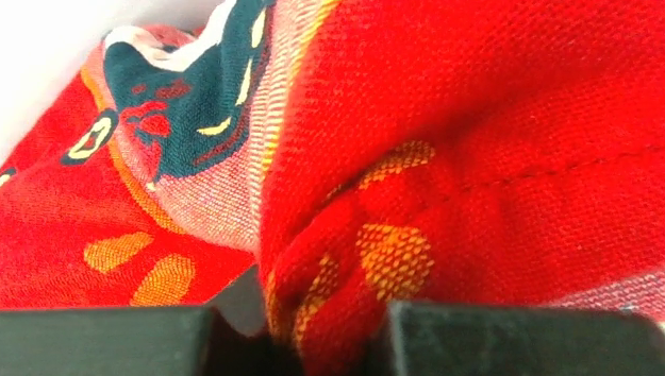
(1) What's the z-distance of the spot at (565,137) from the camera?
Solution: 8 cm
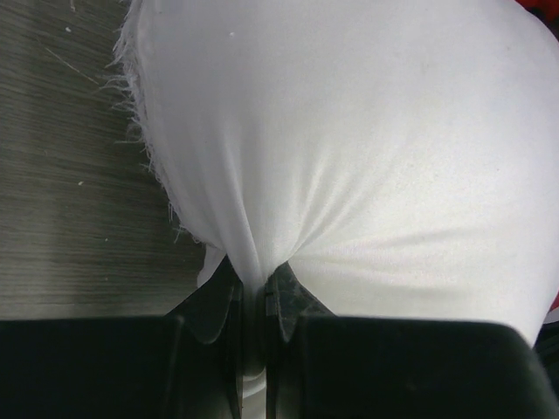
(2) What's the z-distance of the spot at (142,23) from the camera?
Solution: 15 cm
